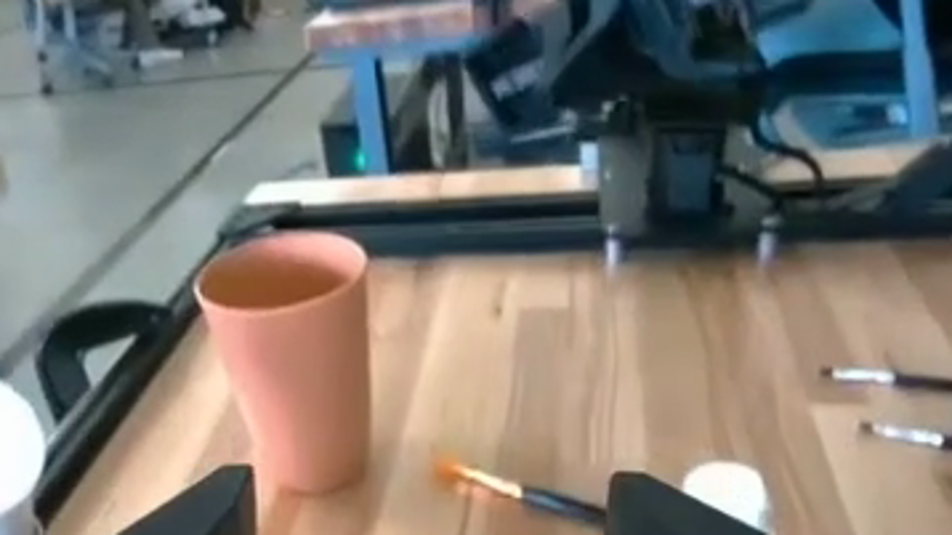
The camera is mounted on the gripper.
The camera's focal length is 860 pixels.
Suppose the brush at pixel (541, 499) is rotated so it points at the orange cup at pixel (256, 278). Does it then point right or left in the camera's view? left
Which way would a fan aimed from the brush at pixel (541, 499) at the orange cup at pixel (256, 278) push the air, right or left as seen by the camera? left
